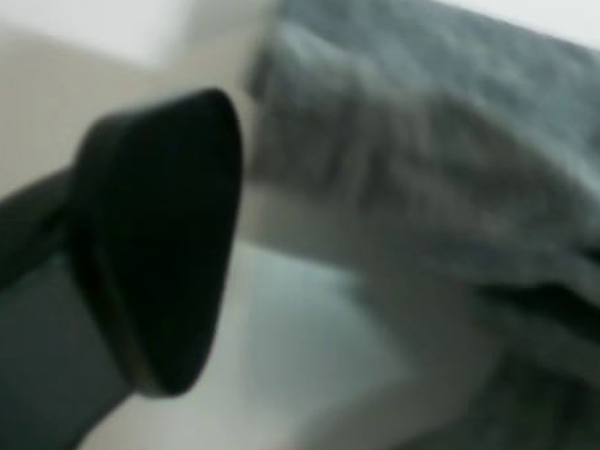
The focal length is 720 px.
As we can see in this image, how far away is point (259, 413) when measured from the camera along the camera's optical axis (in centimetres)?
15.8

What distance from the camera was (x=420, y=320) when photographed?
16.4 centimetres

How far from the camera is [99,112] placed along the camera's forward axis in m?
0.170

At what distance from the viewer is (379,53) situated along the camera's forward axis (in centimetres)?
16.9

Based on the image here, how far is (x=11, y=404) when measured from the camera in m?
0.078

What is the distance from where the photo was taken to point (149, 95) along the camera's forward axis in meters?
0.172

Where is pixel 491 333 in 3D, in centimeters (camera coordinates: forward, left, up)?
(16.2, -4.4, -2.5)

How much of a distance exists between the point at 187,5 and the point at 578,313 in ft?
0.379

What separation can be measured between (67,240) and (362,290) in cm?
9.3

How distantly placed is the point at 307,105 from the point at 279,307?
0.044m

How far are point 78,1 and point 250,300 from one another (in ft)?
0.256

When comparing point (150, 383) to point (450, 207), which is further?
point (450, 207)

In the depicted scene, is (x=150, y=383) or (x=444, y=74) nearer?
(x=150, y=383)

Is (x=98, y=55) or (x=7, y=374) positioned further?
(x=98, y=55)

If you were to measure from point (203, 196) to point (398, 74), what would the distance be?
0.079 meters

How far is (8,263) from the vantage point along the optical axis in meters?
0.077

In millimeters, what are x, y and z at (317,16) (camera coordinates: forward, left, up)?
(170, -5, 49)

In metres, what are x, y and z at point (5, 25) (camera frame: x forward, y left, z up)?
(0.173, 0.061, 0.044)

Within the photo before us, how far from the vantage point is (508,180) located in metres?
0.153

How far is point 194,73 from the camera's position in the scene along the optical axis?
0.571 ft

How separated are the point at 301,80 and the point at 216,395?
0.221 feet
